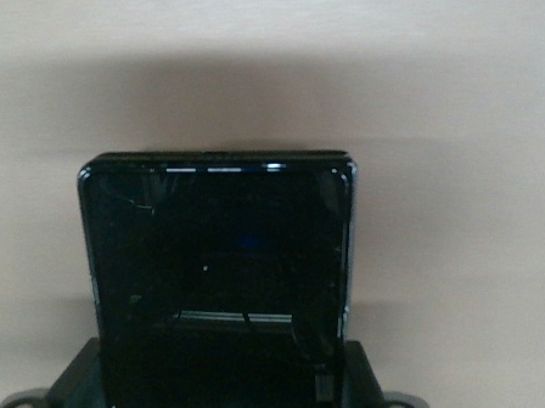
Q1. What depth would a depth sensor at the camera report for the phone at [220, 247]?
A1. 126 mm

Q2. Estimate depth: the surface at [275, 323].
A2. 132 mm

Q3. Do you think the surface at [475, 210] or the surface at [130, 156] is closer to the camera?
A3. The surface at [130, 156]

